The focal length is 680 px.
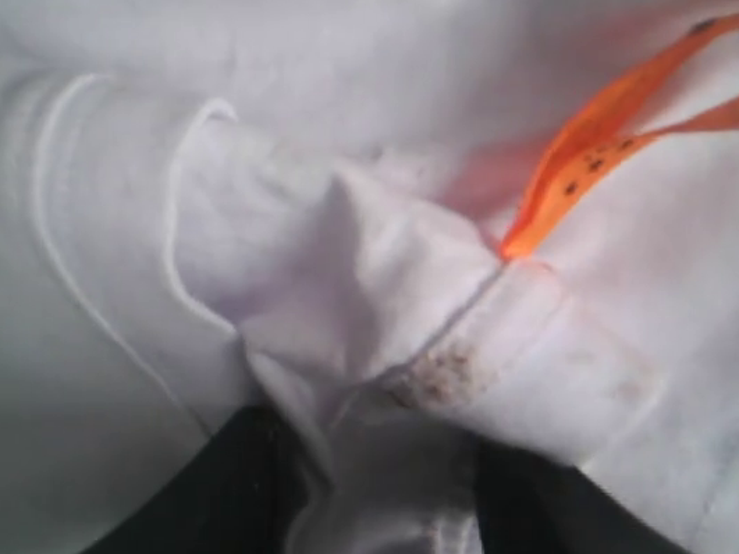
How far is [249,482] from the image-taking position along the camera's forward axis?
0.318ft

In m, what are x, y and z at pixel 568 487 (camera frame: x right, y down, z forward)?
(0.026, 0.027, 0.090)

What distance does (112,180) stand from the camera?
9.8 centimetres

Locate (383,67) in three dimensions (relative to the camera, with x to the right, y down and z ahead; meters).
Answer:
(0.002, -0.032, 0.105)

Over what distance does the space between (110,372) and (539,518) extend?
0.219 ft

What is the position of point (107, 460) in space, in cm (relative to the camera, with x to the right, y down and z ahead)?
(-4.2, 2.9, 11.1)

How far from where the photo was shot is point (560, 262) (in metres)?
0.109

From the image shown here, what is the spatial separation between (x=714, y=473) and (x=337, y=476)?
63 millimetres

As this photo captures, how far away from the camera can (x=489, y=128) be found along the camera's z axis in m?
0.106

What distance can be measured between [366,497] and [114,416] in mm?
42

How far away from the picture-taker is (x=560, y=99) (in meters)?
0.104

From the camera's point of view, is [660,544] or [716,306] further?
[716,306]

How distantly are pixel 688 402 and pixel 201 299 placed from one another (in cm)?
8.0

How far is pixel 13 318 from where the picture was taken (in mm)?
105

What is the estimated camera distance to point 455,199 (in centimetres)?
10.5

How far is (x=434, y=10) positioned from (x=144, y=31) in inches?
1.82

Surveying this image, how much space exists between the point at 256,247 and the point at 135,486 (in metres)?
0.045

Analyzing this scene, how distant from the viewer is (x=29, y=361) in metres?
0.107

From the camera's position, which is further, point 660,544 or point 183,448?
point 183,448

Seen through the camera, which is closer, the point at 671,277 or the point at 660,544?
the point at 660,544

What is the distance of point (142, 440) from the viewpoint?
0.110 metres
